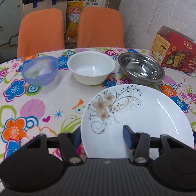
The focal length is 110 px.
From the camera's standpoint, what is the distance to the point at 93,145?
0.126 meters

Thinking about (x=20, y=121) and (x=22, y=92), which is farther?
(x=22, y=92)

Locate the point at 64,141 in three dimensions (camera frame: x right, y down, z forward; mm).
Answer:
(-28, 35, 83)

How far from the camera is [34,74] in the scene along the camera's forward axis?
0.278 metres

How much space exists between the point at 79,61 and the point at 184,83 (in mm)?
402

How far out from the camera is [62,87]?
10.31 inches

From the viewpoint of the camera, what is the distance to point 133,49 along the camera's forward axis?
0.463m

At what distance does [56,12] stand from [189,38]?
811 millimetres

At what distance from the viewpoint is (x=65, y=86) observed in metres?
0.264

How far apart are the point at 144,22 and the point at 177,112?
0.855 metres

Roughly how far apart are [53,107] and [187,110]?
0.357 meters

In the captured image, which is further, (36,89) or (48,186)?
(36,89)

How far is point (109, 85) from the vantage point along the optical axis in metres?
0.282

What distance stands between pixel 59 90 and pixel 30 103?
3.05 inches

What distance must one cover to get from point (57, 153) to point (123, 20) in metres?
1.247

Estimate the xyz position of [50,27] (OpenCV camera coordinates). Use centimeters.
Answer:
(-33.3, -47.3, 60.2)

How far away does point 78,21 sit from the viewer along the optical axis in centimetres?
91.7

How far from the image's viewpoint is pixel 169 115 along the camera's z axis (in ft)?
0.535

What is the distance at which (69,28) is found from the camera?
3.036ft

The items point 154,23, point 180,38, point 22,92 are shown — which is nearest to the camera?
point 22,92

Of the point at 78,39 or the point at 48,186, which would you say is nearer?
the point at 48,186

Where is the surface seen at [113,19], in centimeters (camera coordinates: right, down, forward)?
(10.4, -61.2, 71.4)

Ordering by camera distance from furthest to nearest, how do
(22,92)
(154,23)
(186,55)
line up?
(154,23) → (186,55) → (22,92)
